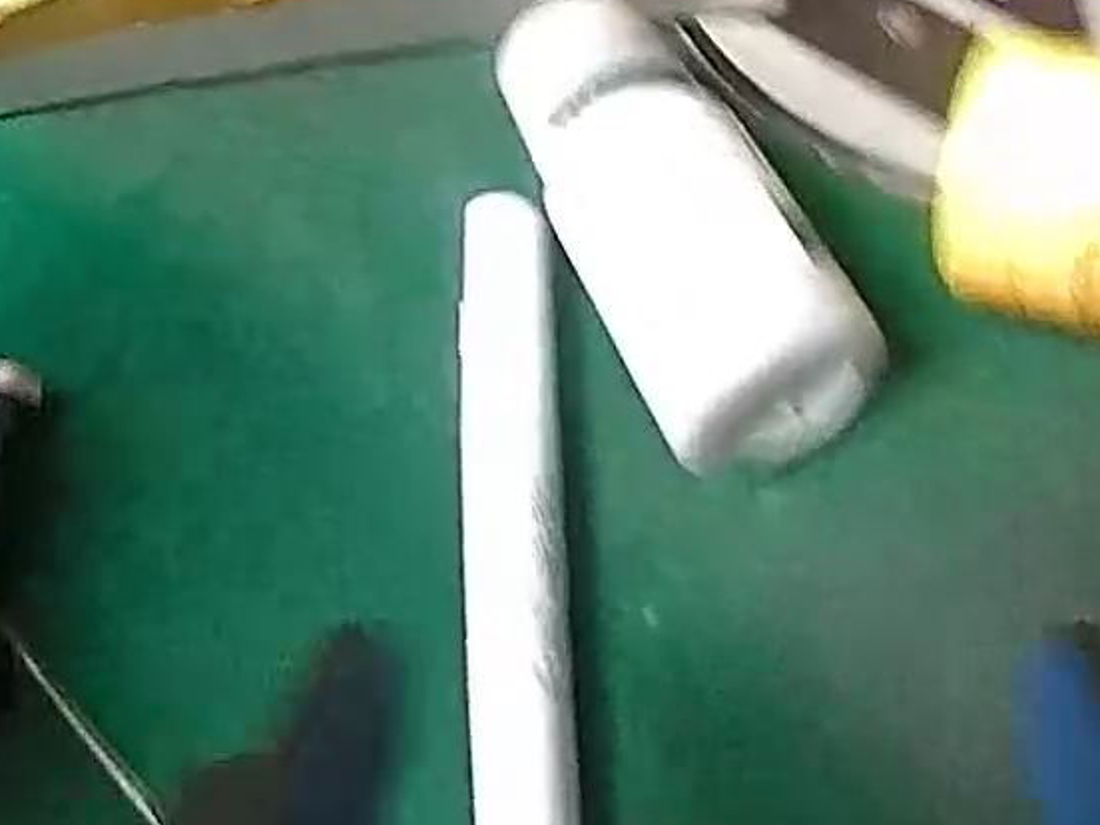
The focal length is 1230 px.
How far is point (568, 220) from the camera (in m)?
0.184
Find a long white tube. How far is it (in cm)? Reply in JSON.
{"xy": [531, 678], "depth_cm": 16.9}
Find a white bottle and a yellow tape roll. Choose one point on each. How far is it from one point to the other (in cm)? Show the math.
White bottle: pixel (696, 240), depth: about 17.0 cm
Yellow tape roll: pixel (1069, 190), depth: about 15.7 cm
Offset across the image: about 5.0 cm
Depth offset = 17.0 - 15.7 = 1.3 cm
Straight-line distance = sqrt(offset across the image^2 + depth offset^2) = sqrt(5.0^2 + 1.3^2) = 5.2 cm
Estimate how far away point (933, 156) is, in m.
0.203
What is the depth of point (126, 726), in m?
0.197
